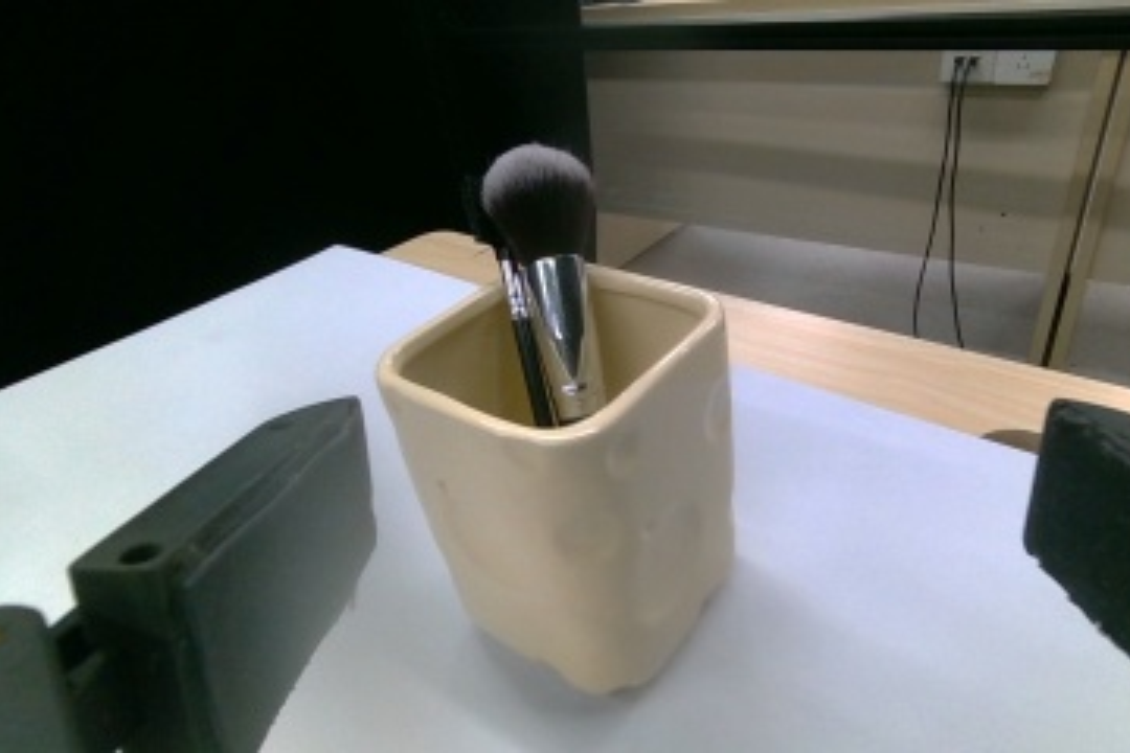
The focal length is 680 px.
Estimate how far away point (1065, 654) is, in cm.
21.0
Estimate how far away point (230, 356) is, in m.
0.442
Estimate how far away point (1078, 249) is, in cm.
120.9
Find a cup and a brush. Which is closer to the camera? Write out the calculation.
Cup: pixel (582, 484), depth ≈ 16.1 cm
Brush: pixel (541, 265), depth ≈ 21.2 cm
Depths: 16.1 < 21.2
Answer: cup
